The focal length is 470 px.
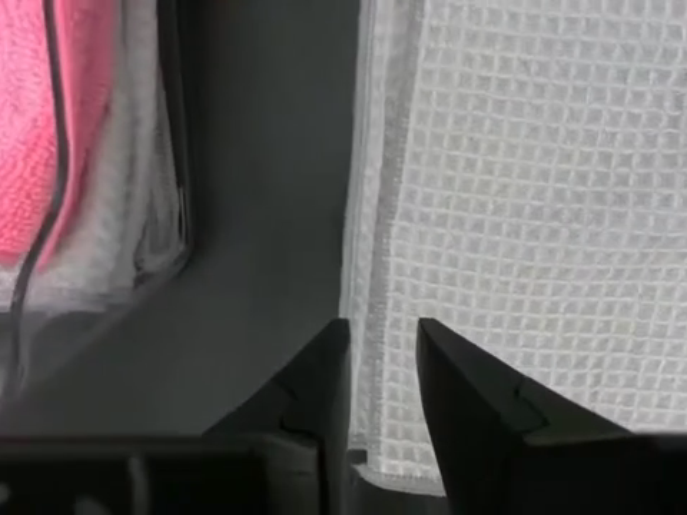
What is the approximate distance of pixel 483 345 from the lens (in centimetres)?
18.7

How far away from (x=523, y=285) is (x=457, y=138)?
0.06 m

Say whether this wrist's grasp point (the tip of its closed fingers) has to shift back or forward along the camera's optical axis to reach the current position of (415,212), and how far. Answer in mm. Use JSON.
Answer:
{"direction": "forward", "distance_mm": 71}

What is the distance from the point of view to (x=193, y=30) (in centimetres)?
17.6

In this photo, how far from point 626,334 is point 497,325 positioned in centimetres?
5.0

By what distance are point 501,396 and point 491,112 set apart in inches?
5.18

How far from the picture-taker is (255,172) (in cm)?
18.4

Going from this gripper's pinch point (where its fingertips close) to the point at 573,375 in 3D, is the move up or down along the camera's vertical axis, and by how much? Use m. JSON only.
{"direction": "down", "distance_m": 0.028}

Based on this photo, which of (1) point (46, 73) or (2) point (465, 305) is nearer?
(1) point (46, 73)

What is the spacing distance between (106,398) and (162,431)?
3.0cm

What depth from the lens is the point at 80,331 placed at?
20.4 cm

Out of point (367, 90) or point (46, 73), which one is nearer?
point (46, 73)

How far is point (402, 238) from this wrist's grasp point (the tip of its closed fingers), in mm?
80

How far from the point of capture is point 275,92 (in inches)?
6.99

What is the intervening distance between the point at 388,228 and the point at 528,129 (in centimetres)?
6.3

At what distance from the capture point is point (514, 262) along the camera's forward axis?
0.590 feet

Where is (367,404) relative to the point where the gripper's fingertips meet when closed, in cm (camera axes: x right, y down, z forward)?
(0.0, 4.2, 8.8)

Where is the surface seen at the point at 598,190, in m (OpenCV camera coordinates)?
(0.095, -0.025, 0.172)

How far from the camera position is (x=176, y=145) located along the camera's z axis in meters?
0.18

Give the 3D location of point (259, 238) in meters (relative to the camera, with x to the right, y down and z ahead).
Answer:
(-0.034, -0.008, 0.189)

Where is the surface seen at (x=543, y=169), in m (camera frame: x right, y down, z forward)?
(0.075, -0.033, 0.173)

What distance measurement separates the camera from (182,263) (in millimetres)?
190

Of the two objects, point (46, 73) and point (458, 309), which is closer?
point (46, 73)

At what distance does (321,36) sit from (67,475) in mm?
170

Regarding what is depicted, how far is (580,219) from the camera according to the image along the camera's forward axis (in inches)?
6.89
